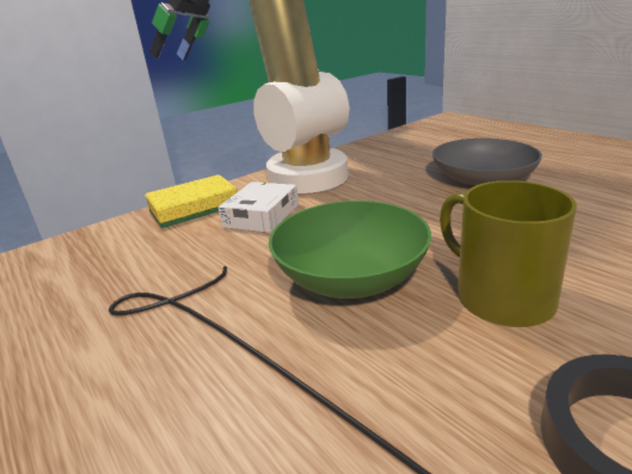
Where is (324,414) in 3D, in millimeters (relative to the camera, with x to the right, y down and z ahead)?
(6, 116, 298)

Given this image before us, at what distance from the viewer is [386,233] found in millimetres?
464

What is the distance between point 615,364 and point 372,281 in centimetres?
17.0

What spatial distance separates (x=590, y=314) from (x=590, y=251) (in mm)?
107

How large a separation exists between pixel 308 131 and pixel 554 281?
36.3 cm

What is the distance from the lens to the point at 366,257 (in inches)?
18.03

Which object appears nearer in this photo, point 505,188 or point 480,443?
point 480,443

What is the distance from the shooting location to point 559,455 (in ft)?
0.803

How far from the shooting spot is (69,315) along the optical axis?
1.389 ft

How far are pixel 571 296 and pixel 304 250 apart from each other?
0.247 m

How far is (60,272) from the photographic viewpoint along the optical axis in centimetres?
49.5

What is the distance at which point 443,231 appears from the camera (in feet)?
1.376

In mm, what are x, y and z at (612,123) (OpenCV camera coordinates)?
(496, -190, 728)

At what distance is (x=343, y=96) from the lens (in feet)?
2.019

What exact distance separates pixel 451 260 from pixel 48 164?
1.592 meters

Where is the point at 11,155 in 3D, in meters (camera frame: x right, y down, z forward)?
(-1.004, -0.270, 1.525)

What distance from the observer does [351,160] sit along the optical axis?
740 mm

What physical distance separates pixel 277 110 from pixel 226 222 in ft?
0.536

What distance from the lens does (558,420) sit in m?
0.248
